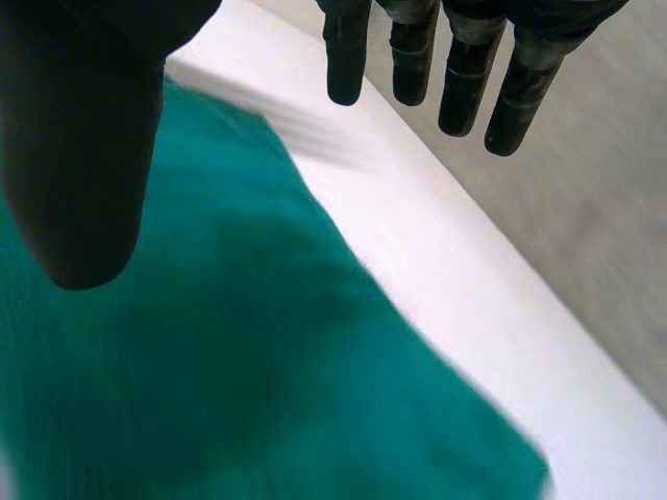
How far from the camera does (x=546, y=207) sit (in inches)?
24.16

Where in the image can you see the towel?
[241, 396]

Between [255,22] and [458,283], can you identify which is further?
[255,22]

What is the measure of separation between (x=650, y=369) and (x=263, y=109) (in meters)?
0.590

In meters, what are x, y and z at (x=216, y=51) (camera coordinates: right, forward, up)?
(-0.147, 0.528, 0.252)

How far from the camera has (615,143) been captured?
1.825 feet

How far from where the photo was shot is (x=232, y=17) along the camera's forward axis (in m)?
0.650

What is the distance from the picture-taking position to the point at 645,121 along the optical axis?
53.5 cm

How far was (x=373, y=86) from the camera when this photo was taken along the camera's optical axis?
834mm

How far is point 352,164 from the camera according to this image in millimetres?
511

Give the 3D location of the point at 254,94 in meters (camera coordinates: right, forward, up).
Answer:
(-0.092, 0.503, 0.187)

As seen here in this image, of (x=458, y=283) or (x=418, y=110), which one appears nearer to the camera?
(x=458, y=283)

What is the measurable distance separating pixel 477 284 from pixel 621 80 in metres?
0.364

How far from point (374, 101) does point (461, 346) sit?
0.535m

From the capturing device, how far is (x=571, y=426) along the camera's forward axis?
38.2 centimetres

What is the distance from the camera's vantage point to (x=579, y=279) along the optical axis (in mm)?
582

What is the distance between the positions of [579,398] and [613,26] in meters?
0.499

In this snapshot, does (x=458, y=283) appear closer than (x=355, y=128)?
Yes
